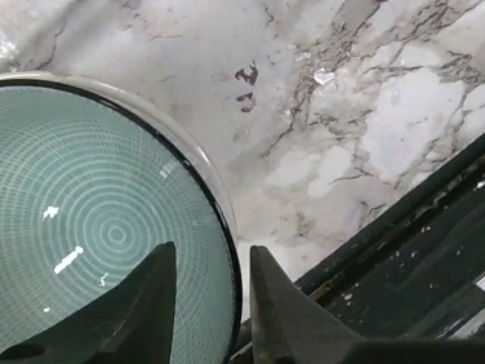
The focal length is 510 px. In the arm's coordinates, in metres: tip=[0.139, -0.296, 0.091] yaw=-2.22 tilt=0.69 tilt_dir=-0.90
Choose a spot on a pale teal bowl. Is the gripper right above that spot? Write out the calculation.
Pale teal bowl: pixel (26, 192)
Where the gripper would land: (182, 198)
Error right in the image ~ -0.056 m
Error up in the image ~ 0.015 m
Image right, in the arm's axes = (cos(yaw), sin(yaw)) = (cos(-2.22), sin(-2.22)) = (-0.605, -0.797)
Image up, in the arm's axes = (-sin(yaw), cos(yaw)) = (0.797, -0.605)
Move = error right * image right + error up * image up = -0.056 * (-0.605, -0.797) + 0.015 * (0.797, -0.605) = (0.046, 0.036) m
Goal = tip + move = (0.139, -0.296) + (0.046, 0.036) = (0.185, -0.260) m
Distance to move = sqrt(0.046**2 + 0.036**2) = 0.058 m
Lined up (within 0.02 m)? 0.058 >= 0.02, so no
